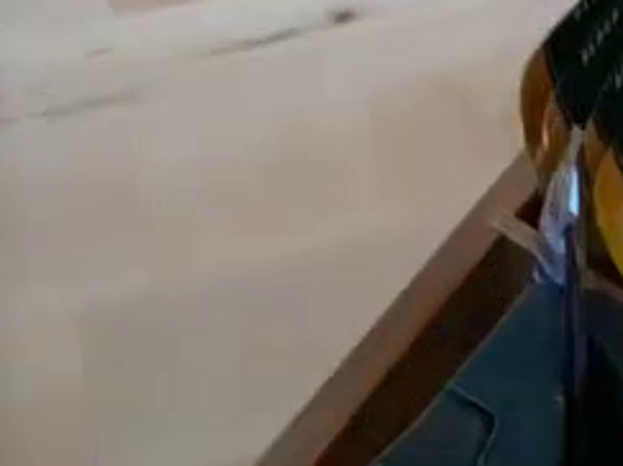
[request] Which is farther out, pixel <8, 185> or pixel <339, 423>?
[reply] pixel <8, 185>
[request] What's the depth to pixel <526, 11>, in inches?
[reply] 9.4 inches
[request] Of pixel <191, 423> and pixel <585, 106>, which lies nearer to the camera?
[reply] pixel <585, 106>
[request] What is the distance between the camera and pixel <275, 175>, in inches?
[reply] 8.9 inches
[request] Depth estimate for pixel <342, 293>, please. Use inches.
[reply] 8.2 inches
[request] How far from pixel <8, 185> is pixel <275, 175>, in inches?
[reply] 2.7 inches
